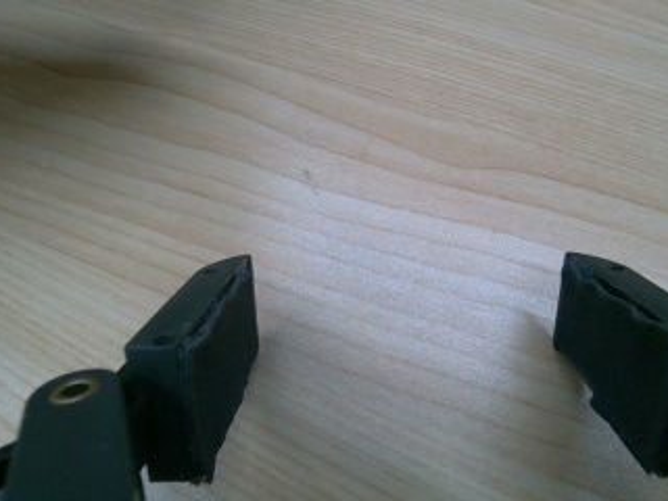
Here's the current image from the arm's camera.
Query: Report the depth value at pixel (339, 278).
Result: 0.12 meters
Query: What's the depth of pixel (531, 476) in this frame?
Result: 0.10 meters
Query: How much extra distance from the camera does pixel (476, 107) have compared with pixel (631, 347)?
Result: 0.08 meters
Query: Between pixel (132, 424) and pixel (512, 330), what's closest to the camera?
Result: pixel (132, 424)
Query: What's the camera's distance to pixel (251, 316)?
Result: 0.09 meters
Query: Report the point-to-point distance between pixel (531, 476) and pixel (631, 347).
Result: 0.05 meters
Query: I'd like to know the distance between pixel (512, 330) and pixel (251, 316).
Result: 0.07 meters
